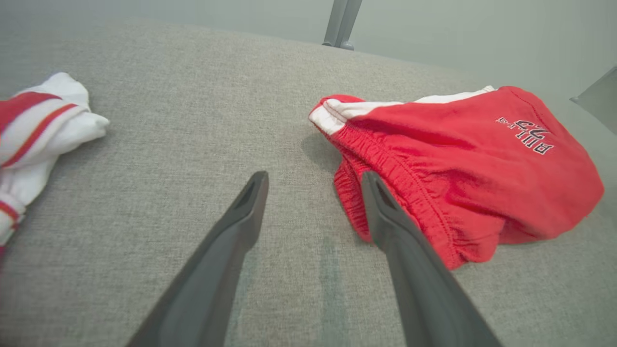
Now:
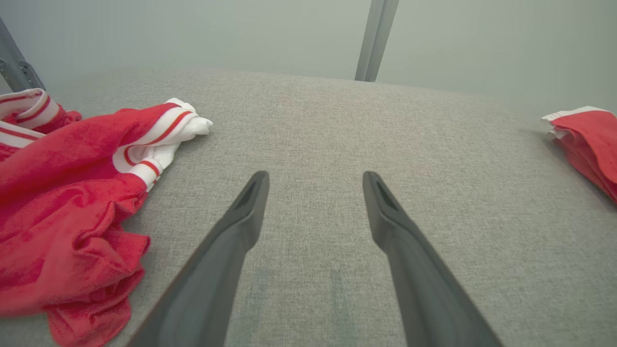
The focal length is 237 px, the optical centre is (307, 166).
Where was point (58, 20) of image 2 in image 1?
out of view
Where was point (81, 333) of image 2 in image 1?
out of view
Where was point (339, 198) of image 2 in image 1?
[285, 237]
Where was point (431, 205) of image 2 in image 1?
hidden
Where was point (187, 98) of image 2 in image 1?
[84, 70]
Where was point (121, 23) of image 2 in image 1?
out of view
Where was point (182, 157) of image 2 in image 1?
[62, 177]
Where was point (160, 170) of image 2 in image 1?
[20, 210]
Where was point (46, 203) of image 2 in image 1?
out of view
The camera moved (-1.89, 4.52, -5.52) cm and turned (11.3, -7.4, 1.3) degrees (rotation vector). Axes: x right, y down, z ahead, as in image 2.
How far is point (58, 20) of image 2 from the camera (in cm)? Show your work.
Same point in image 1: out of view, so can't triangulate
Depth ≈ 52.0 cm
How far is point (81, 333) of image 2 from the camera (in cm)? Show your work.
Same point in image 1: out of view, so can't triangulate
Depth ≈ 10.1 cm
